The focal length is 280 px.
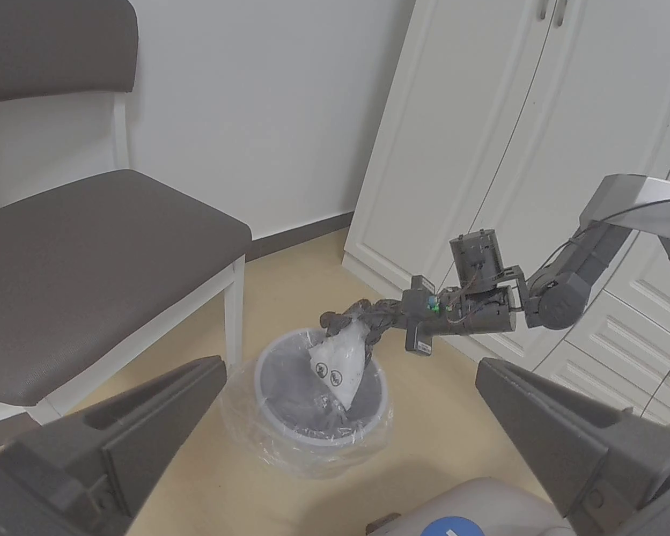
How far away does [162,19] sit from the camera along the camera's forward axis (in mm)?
382

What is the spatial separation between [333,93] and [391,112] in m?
0.24

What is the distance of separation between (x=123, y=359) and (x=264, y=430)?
23.0cm

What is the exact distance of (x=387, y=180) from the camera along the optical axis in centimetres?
87.3

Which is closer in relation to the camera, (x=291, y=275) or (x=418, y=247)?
(x=418, y=247)

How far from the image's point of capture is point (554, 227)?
0.58 m

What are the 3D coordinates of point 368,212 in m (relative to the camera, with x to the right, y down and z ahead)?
(0.120, -0.197, 0.972)

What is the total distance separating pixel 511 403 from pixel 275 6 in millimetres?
871

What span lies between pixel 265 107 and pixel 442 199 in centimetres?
59.3

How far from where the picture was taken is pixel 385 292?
3.457 ft

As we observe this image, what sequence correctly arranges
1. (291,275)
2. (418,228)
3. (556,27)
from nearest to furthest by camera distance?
(556,27), (418,228), (291,275)

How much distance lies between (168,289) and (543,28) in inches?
36.19

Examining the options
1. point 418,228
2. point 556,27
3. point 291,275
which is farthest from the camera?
point 291,275

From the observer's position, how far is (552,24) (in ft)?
1.26

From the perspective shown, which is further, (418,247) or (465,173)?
(418,247)

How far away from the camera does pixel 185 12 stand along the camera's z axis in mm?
403

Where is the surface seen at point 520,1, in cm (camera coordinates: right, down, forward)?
(46.6, -65.0, 40.3)

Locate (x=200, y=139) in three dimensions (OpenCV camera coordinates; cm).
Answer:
(-35.8, -32.5, 63.9)

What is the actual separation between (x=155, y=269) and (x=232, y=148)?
1.801ft

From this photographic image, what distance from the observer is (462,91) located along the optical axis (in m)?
0.61

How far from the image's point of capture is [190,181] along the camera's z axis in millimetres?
692

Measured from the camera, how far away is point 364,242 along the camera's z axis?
103.1 cm
